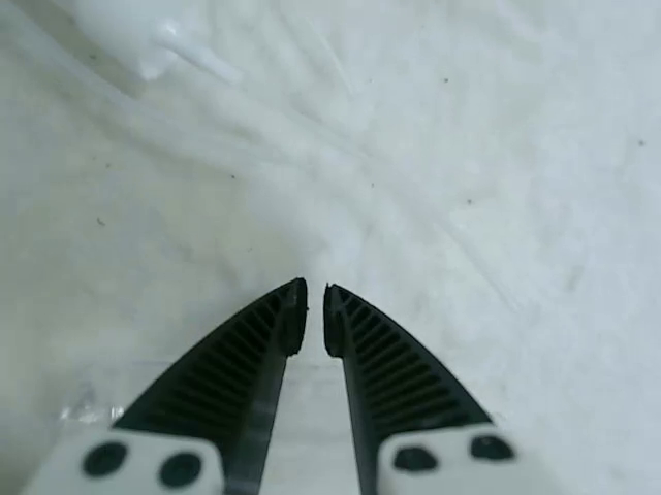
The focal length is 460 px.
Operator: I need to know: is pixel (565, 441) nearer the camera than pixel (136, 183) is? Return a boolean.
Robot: False
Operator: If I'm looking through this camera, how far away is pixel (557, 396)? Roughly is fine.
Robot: 18cm.
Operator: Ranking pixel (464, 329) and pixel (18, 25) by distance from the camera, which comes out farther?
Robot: Pixel (464, 329).
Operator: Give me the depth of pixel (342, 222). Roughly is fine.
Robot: 15cm.
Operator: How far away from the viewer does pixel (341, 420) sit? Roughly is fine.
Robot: 16cm.
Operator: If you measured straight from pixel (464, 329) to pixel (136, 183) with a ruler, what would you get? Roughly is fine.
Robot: 12cm.
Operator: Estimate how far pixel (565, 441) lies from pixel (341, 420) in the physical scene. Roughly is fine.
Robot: 9cm.
